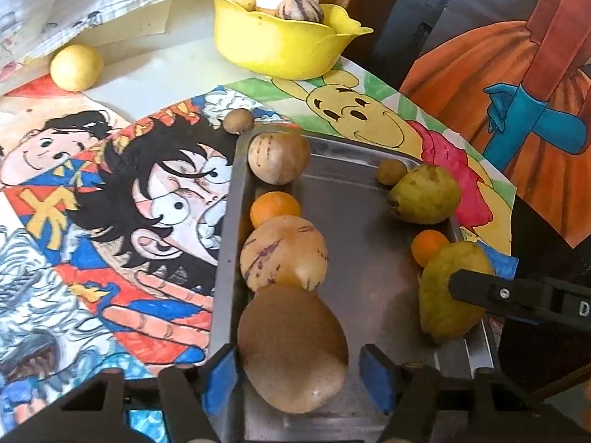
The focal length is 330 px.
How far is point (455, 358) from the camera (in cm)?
21.8
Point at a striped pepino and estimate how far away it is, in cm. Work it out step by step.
Location: (282, 253)
Opposite edges: (239, 255), (327, 251)
Size in pixels = √((327 − 239)² + (255 − 251)²) = 88 px
Real size ≈ 5.0 cm
Depth = focal length × real size / size in pixels = 330 × 5.0 / 88 = 18.8 cm
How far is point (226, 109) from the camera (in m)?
0.309
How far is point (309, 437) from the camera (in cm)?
16.5
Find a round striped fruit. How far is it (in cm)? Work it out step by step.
Location: (277, 156)
Opposite edges: (247, 159), (309, 157)
Size in pixels = √((309 − 247)² + (159 − 157)²) = 62 px
Real size ≈ 4.7 cm
Depth = focal length × real size / size in pixels = 330 × 4.7 / 62 = 25.0 cm
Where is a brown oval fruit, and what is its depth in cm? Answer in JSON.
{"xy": [293, 347], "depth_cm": 11.8}
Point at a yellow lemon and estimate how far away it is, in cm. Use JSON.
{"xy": [75, 65], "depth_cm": 23.2}
